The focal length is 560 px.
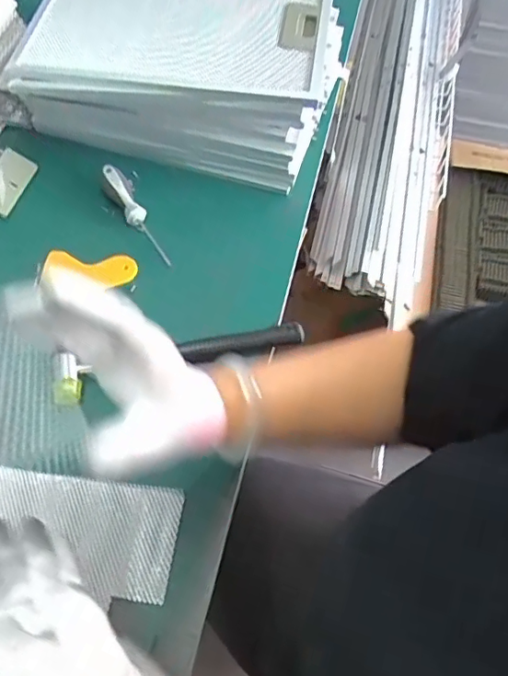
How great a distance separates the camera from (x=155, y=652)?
41.7 centimetres

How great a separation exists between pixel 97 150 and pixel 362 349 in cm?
44.9

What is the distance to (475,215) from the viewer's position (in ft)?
3.836

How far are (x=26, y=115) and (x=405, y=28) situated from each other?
0.916 metres

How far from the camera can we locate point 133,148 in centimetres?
67.1

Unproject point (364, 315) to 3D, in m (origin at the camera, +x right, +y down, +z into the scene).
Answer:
(0.250, -0.051, 1.276)

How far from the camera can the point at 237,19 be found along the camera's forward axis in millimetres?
734

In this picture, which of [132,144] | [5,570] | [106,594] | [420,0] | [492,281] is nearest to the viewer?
[5,570]

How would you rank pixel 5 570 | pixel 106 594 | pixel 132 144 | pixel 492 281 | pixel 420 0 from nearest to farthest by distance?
pixel 5 570
pixel 106 594
pixel 132 144
pixel 492 281
pixel 420 0

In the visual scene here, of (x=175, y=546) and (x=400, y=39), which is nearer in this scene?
(x=175, y=546)

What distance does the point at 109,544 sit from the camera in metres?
0.459

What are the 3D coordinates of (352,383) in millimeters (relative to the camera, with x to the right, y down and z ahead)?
(76, 36, 434)

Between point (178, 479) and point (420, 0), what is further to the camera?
point (420, 0)

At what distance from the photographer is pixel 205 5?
738 millimetres

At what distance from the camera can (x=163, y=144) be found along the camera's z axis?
2.165 ft

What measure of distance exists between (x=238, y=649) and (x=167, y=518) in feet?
0.864

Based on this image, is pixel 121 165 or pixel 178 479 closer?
pixel 178 479

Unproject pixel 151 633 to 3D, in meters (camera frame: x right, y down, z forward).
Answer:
(-0.080, 0.229, 0.427)

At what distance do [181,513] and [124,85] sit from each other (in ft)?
1.469

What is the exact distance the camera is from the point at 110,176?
25.41 inches

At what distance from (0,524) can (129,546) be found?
5.86 inches

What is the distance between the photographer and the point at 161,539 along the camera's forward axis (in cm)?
45.9

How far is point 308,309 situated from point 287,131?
671mm
